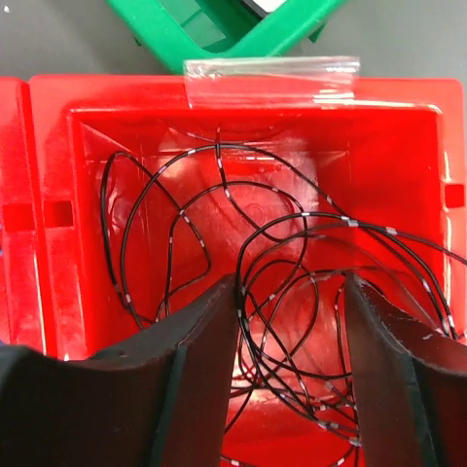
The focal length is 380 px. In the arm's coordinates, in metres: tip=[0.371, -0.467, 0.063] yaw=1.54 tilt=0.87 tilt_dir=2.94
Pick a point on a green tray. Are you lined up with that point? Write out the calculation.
Green tray: at (180, 29)
Spot straight below the gripper: (278, 272)
Gap right in the picture ≈ -0.039 m
Gap up in the picture ≈ 0.081 m
Picture right, in the arm's axes = (cos(yaw), sin(yaw)) = (cos(1.54), sin(1.54)) = (0.031, 1.000)
Picture up, in the arm's axes = (-sin(yaw), cos(yaw)) = (-1.000, 0.031)
Move = gap right × picture right + gap up × picture up = -0.039 × (0.031, 1.000) + 0.081 × (-1.000, 0.031) = (-0.082, -0.036) m
Goal = tip + move = (0.371, -0.467) + (-0.082, -0.036) = (0.289, -0.503) m
Length of the move = √((-0.082)² + (-0.036)²) = 0.090 m
Lined up (within 0.02 m)? 0.090 ≥ 0.02, so no
